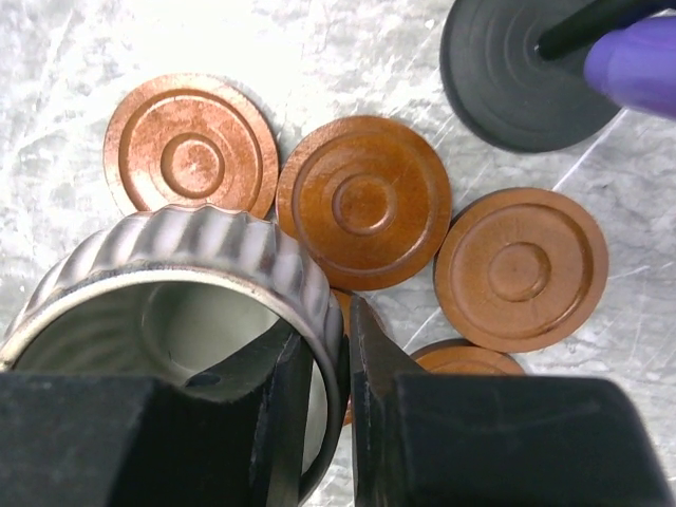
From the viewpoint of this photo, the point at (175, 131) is 25.4cm away.
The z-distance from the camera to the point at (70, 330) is 12.2cm.
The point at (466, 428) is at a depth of 3.1cm.
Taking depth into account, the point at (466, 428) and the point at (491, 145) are 25.1cm apart.
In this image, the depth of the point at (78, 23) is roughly 25.0cm.
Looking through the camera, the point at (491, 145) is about 25.6cm away.
